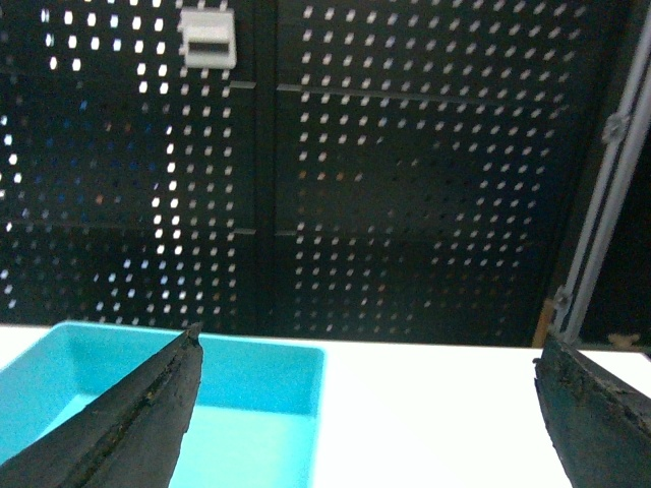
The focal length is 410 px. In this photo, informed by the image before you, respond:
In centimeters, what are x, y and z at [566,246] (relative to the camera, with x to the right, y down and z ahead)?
(47.5, -1.2, 82.6)

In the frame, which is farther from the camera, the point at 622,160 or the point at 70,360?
the point at 622,160

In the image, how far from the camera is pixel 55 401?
44.4cm

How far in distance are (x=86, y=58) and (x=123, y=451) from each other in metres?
0.812

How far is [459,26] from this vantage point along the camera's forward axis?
69.9cm

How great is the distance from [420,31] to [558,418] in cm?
74.7

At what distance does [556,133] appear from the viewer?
0.787m

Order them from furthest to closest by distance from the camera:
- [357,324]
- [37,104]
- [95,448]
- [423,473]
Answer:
[357,324] > [37,104] > [423,473] > [95,448]

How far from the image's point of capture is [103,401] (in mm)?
74

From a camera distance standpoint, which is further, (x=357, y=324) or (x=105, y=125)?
(x=357, y=324)

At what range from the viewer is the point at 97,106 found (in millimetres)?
723

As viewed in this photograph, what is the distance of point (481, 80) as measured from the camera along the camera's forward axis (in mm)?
742

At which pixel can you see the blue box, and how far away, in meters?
[254,435], 0.441 meters

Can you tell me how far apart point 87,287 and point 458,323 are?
802 mm

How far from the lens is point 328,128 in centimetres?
76.3

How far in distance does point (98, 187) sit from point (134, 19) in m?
0.313

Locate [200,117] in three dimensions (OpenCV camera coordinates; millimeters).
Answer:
(-241, -247, 741)

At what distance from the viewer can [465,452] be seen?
1.443 ft

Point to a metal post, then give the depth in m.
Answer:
[597, 203], 0.780 m
